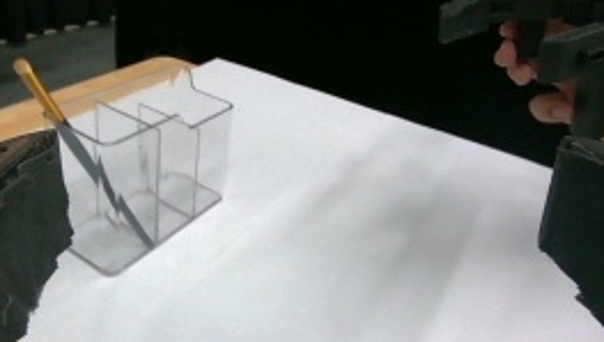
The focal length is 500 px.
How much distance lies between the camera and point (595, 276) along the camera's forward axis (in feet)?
0.271

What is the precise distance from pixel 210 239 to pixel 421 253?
0.539 feet

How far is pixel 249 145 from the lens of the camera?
505 mm

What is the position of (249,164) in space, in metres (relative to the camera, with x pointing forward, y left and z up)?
(0.477, 0.052, 0.007)

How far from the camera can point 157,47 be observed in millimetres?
1587

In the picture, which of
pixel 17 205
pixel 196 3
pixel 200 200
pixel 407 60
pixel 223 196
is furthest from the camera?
pixel 196 3

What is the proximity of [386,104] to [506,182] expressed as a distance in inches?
36.29

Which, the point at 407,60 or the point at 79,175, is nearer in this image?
the point at 79,175

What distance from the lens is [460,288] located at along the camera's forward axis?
378 mm

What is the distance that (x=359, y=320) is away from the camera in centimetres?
33.5

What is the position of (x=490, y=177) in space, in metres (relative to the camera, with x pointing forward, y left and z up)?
(0.526, -0.189, -0.006)

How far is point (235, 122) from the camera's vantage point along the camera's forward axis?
0.542 meters

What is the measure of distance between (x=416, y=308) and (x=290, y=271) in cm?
8.9

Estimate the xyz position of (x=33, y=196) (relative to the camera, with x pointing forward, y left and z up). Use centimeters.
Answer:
(7.6, 4.3, -0.4)

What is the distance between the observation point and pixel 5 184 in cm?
7.0

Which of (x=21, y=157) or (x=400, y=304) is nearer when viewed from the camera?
(x=21, y=157)

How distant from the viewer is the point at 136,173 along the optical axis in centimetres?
30.3

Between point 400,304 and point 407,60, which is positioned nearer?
point 400,304

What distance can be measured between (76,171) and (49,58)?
7.130ft

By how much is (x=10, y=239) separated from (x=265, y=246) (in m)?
0.313

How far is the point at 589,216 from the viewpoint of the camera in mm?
83

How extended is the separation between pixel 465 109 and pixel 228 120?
105.9 centimetres

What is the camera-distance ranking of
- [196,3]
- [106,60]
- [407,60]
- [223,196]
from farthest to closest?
[106,60], [196,3], [407,60], [223,196]
